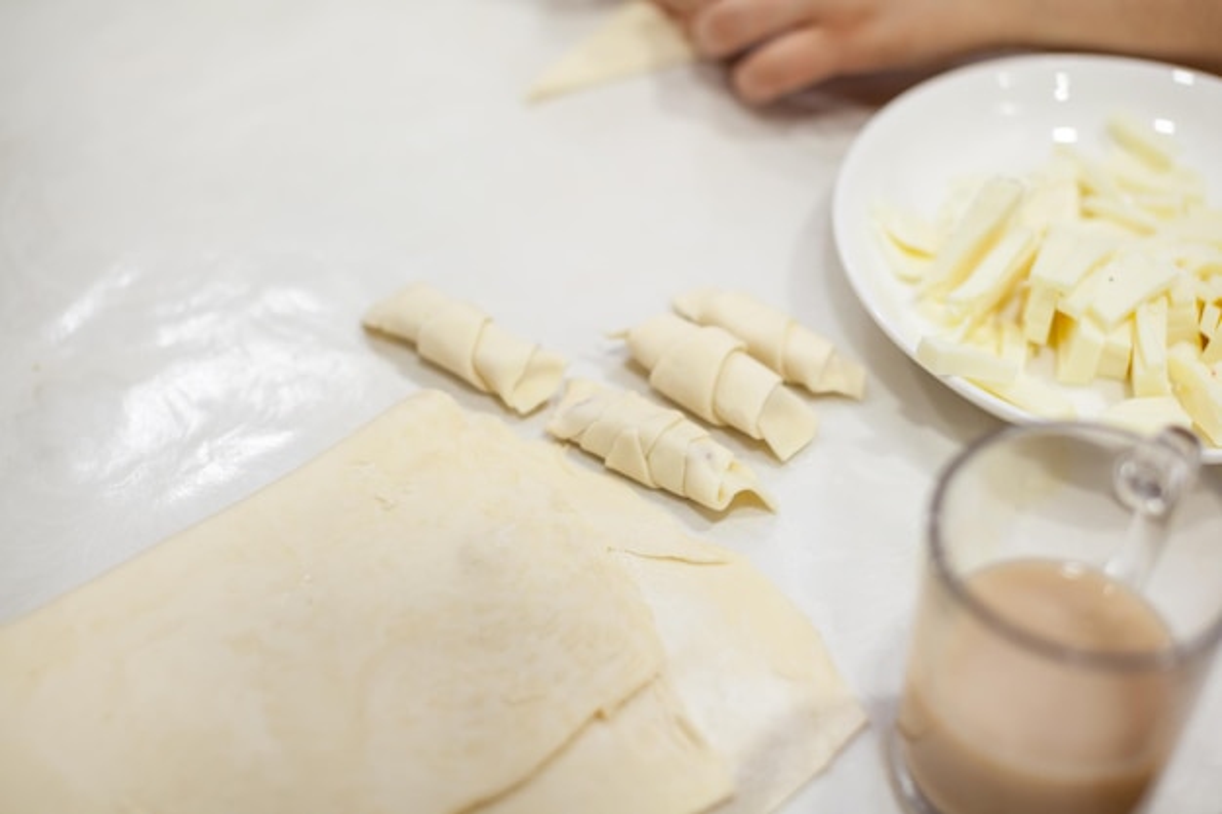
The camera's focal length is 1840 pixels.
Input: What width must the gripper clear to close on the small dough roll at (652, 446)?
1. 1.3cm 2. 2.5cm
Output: 2. 2.5cm
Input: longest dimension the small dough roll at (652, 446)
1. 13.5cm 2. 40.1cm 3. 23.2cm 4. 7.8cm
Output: 4. 7.8cm
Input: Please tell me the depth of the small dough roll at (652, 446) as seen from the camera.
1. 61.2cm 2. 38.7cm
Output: 1. 61.2cm
